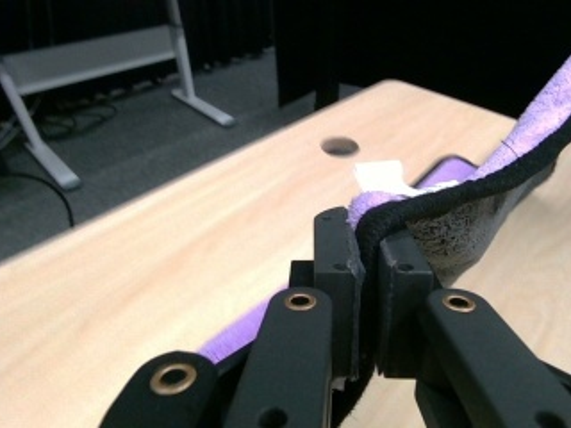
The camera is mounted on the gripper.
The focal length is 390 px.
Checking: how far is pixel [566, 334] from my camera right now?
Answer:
0.284 metres
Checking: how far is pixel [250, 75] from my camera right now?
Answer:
2.506 metres
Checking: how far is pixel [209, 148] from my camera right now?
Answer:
1.843 metres
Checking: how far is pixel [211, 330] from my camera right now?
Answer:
0.303 metres
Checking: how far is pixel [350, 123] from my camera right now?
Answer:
0.548 metres
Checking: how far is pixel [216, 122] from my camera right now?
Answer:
2.014 metres
